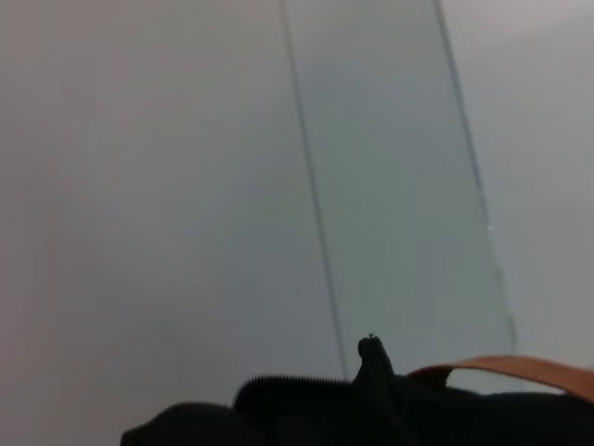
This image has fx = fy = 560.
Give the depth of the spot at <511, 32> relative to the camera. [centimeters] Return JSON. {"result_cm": 96.5}
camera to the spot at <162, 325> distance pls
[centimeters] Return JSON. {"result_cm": 48.0}
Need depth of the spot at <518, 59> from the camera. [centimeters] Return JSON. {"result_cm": 95.7}
